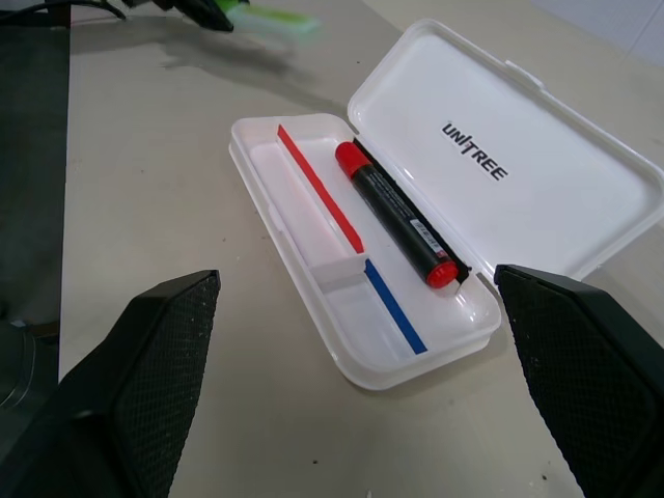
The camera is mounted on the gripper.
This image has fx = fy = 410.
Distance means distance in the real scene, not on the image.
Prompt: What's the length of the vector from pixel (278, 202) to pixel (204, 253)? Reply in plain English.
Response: Measured in 3D, the distance from pixel (278, 202) to pixel (204, 253) is 55 millimetres.

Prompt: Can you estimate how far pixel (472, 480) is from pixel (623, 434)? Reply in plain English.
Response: The segment joining pixel (623, 434) and pixel (472, 480) has a length of 122 millimetres.

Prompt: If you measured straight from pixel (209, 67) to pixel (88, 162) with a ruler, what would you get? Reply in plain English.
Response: The straight-line distance between pixel (209, 67) and pixel (88, 162) is 149 millimetres.

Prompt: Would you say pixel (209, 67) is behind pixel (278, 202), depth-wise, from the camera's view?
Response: Yep.

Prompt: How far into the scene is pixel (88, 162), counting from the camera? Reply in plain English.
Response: From the lens, pixel (88, 162) is about 251 millimetres away.

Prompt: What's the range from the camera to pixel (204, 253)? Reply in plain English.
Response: Measured from the camera, pixel (204, 253) is 220 millimetres away.

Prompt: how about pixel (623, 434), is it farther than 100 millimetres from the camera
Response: Nope.

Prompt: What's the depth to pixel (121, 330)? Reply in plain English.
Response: The camera sees pixel (121, 330) at a depth of 67 millimetres.

